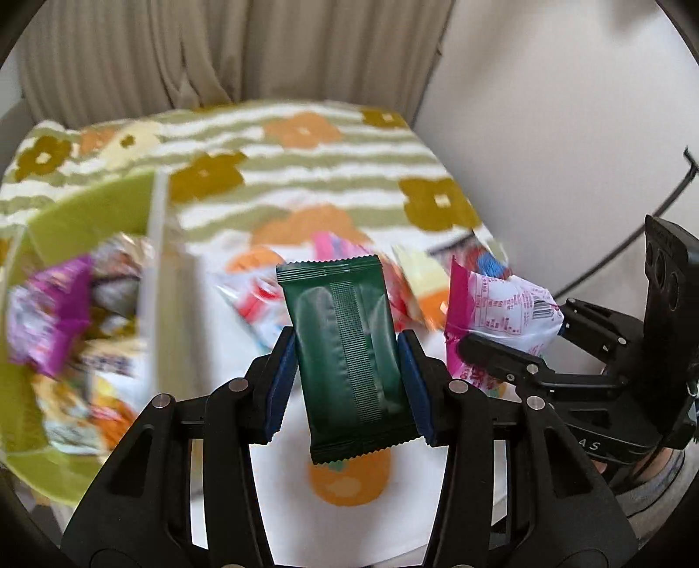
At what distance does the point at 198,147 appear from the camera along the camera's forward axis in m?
0.771

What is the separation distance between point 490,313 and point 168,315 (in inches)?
10.77

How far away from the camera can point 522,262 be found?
822 millimetres

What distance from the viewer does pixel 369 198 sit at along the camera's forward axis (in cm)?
76.0

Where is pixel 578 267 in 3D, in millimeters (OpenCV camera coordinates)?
(703, -6, 602)

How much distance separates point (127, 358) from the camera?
0.165 meters

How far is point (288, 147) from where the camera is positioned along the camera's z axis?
2.750 feet

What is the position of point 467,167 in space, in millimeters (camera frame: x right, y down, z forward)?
(514, -441, 1033)

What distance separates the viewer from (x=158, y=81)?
0.780 meters

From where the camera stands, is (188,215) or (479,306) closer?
(479,306)

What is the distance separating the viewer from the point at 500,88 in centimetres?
74.4

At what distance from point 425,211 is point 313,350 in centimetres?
72.7

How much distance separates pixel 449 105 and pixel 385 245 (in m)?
0.895

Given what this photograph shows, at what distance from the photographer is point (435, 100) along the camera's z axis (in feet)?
3.700

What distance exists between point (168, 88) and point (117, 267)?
3.964ft

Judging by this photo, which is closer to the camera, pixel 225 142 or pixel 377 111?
pixel 225 142

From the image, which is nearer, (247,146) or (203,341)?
(203,341)
